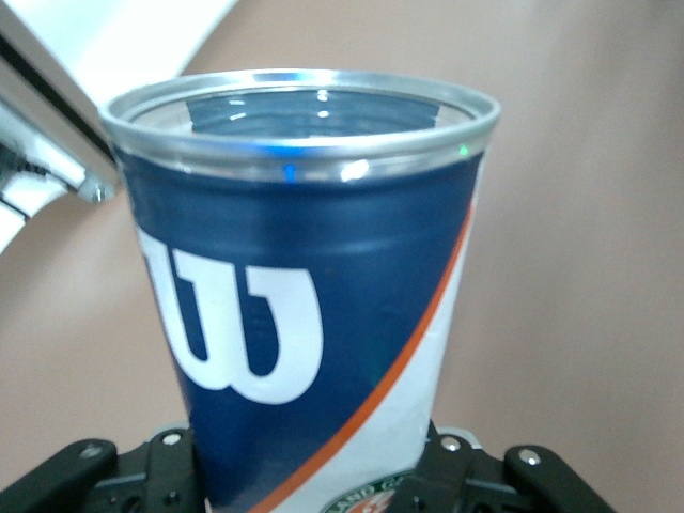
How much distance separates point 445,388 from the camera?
32.7cm

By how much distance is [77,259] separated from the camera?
0.352m

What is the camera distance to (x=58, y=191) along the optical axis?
0.360 metres

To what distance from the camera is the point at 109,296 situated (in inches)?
13.52

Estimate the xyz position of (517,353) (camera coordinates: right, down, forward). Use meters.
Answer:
(0.140, 0.075, 0.334)

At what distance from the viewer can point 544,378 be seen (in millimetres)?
328

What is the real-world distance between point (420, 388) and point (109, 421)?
317 mm

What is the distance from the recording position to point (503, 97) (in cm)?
40.1

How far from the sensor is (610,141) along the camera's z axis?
38.8cm

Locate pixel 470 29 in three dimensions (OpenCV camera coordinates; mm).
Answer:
(129, -239, 423)

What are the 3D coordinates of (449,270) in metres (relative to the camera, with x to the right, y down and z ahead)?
(0.020, 0.002, 0.081)

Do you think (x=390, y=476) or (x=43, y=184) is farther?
(x=43, y=184)

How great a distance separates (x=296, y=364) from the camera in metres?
0.077

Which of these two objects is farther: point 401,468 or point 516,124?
point 516,124

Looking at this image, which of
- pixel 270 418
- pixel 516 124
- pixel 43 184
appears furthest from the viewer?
pixel 516 124

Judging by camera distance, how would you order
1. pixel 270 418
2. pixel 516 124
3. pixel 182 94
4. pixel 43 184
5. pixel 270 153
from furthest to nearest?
pixel 516 124
pixel 43 184
pixel 182 94
pixel 270 418
pixel 270 153

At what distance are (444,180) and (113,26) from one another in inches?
19.90

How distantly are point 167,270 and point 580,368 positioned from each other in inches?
13.72

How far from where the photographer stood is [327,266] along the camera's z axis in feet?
0.227

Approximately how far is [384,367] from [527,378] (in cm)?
29.2

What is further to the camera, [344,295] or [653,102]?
[653,102]

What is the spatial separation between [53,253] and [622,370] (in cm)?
48.3

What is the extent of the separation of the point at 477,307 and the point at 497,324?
0.069 ft
